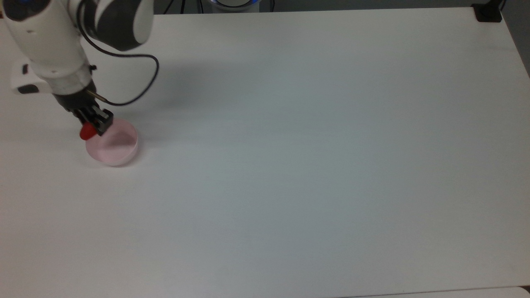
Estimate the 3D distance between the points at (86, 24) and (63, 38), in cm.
4.7
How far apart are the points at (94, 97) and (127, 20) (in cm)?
20.5
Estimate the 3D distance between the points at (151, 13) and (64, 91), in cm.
20.4
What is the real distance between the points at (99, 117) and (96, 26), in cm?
21.3
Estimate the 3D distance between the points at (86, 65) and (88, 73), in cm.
1.8
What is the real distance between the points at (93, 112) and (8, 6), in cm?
25.2
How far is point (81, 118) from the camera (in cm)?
80.5
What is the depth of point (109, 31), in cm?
58.0
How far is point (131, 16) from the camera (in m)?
0.578
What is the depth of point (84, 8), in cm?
57.5
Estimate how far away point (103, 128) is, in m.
0.760
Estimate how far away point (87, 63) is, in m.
0.649
